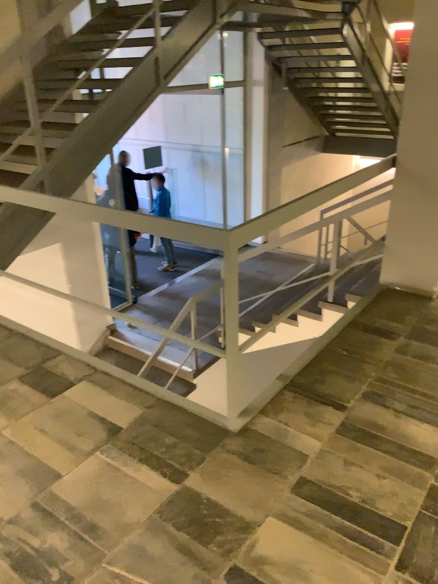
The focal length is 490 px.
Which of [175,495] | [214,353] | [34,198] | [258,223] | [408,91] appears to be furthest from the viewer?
[408,91]

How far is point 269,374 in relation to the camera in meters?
2.43

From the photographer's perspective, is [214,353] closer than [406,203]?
Yes

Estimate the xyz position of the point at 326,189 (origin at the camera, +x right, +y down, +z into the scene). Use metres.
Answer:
(0.56, -0.50, 2.52)

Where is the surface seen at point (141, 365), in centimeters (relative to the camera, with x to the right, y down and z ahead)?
(-39, 40, 247)

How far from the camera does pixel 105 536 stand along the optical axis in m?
1.67

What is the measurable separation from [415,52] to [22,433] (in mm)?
2935

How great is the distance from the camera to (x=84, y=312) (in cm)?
266

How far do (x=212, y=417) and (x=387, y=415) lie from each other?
794mm

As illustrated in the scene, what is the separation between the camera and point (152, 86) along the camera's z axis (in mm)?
4160

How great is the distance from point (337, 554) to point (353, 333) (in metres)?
1.47

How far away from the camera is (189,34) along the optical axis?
13.8 ft

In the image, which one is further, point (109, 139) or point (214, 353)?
point (109, 139)

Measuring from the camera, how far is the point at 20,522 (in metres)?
1.72

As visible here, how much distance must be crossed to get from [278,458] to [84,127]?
2916 mm

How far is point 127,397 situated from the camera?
7.75 feet

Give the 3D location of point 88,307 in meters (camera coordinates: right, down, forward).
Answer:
(-0.71, 0.12, 2.66)

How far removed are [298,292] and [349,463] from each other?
1.01 meters

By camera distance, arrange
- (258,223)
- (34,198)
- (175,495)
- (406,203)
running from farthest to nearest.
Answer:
(406,203), (34,198), (258,223), (175,495)

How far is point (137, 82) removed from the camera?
161 inches

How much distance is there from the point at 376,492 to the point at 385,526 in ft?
0.48

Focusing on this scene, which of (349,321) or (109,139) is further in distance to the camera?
(109,139)

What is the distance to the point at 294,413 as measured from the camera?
2.23 m
